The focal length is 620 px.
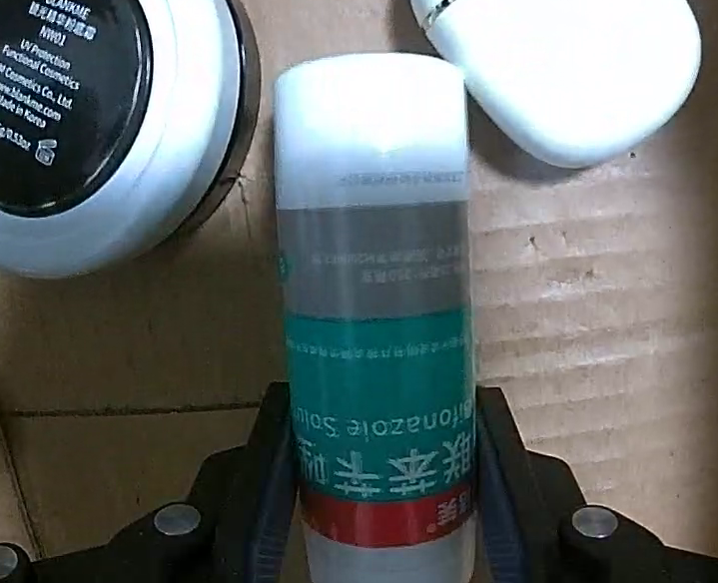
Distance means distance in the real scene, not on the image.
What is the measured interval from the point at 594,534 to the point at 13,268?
10.9 centimetres

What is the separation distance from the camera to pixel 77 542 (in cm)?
14.7

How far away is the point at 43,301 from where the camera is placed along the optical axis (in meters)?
0.135

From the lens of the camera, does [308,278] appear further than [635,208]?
No

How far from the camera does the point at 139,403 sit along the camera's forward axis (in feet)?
0.451

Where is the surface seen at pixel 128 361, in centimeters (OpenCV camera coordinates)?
(-5.3, 1.7, 13.6)

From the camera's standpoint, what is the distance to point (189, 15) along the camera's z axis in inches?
3.64

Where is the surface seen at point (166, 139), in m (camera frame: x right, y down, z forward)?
(-0.032, -0.025, 0.096)

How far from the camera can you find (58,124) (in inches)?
3.82

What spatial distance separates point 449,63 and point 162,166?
0.165ft

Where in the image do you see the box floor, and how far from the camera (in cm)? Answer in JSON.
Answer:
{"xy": [627, 288], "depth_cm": 12.1}

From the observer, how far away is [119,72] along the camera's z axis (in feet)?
0.311

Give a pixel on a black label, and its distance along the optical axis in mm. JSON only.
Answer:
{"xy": [79, 93], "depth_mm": 96}

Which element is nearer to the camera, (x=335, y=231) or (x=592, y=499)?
(x=335, y=231)

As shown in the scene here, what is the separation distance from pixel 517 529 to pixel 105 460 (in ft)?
0.344

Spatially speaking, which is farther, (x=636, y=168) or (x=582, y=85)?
(x=636, y=168)

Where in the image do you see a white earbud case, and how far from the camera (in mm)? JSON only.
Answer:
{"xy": [552, 17], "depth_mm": 90}

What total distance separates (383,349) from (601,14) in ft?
0.215

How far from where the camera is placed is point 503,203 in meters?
0.120

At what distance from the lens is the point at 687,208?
0.381 feet
